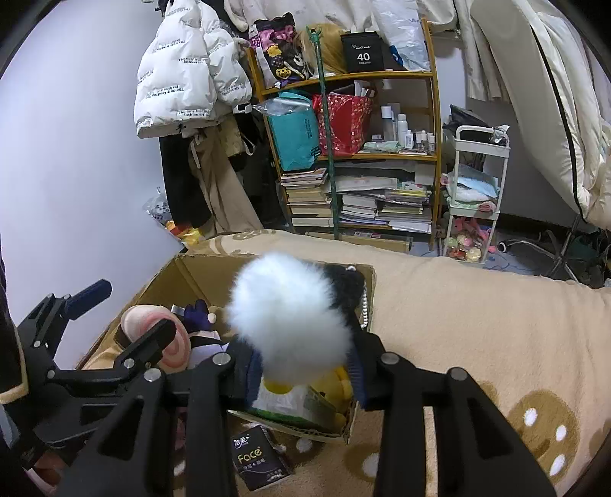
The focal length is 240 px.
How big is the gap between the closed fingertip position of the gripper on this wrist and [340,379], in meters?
0.108

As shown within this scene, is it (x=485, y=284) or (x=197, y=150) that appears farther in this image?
(x=197, y=150)

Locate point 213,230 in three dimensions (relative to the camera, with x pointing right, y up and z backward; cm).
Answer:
(-44.8, 11.6, -109.5)

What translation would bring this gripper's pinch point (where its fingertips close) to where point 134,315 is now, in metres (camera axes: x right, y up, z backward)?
(-0.166, -0.023, -0.051)

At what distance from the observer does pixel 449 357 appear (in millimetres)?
217

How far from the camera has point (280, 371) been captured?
0.277ft

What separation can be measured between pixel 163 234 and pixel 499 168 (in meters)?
1.674

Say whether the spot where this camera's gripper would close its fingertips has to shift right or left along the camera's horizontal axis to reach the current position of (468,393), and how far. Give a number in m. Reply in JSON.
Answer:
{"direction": "right", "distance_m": 0.052}

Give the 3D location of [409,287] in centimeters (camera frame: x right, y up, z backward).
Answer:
(15.2, -4.8, -31.7)

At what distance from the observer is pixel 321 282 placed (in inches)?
3.53

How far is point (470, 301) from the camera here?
0.881 feet

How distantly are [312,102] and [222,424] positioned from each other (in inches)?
37.57

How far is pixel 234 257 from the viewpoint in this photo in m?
0.246

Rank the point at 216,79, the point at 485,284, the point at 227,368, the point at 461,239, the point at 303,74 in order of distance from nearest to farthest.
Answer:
the point at 227,368 < the point at 485,284 < the point at 216,79 < the point at 303,74 < the point at 461,239

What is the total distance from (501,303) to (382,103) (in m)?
0.959

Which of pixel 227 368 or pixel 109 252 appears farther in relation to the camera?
pixel 109 252

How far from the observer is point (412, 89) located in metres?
0.775

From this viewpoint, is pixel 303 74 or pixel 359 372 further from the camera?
pixel 303 74

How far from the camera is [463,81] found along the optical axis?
64.6 cm

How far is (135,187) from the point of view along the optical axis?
0.911m

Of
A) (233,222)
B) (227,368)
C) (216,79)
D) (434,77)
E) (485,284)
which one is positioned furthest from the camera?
(233,222)

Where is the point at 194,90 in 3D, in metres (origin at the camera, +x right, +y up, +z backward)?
(-0.355, 0.528, -0.562)

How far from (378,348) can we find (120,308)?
132.9cm

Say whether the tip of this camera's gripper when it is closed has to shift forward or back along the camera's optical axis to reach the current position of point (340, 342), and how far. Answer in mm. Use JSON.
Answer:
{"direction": "back", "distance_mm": 44}

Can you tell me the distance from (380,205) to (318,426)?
980 millimetres

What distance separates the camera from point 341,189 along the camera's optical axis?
96.2 centimetres
